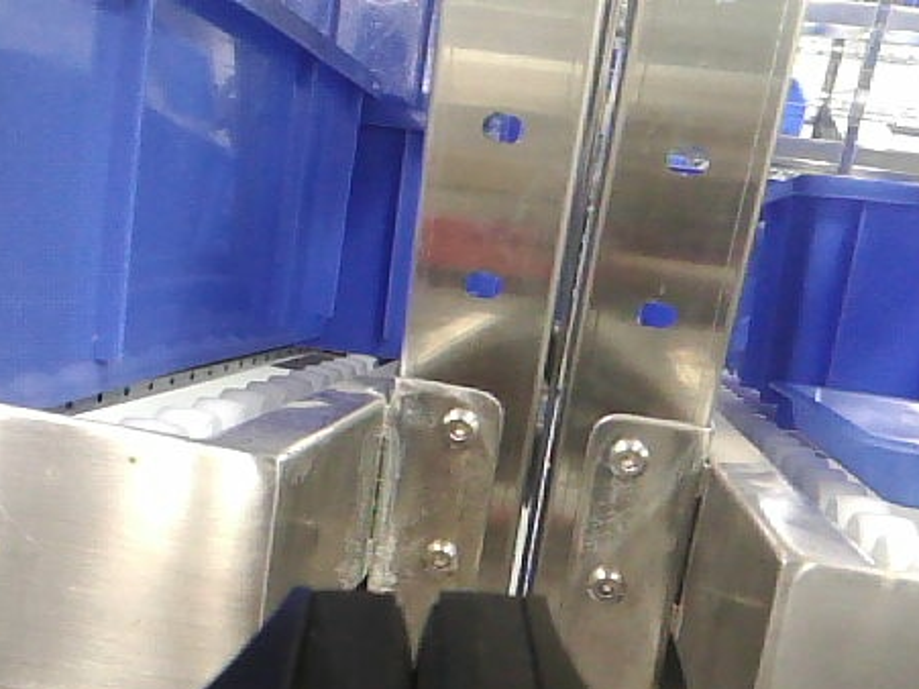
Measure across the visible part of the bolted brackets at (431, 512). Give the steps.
True size ≈ 3.8 cm
Opposite edges: (381, 506), (486, 520)
Apparent size = √((486 - 381)² + (520 - 506)²) = 106 px
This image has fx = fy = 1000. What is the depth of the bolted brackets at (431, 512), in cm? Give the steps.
Depth = focal length × true size / apparent size = 1000 × 3.8 / 106 = 35.8 cm
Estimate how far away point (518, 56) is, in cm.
30.0
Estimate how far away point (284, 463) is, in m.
0.224
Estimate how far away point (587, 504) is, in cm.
33.5
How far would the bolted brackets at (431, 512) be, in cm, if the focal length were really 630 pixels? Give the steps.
Depth = focal length × true size / apparent size = 630 × 3.8 / 106 = 22.6 cm
